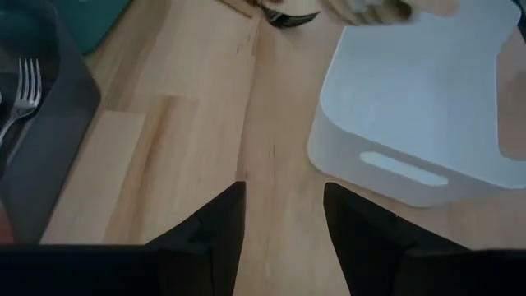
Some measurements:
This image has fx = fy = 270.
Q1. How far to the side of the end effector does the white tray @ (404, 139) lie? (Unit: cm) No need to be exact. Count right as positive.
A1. +13

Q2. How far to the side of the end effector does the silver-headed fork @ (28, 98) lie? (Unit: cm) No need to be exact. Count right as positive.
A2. -23

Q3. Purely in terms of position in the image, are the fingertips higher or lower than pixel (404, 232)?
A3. higher

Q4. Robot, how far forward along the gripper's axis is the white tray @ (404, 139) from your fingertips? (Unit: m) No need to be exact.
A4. 0.16

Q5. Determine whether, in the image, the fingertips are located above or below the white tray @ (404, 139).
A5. below

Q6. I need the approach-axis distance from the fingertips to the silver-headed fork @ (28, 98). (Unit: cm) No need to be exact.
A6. 15

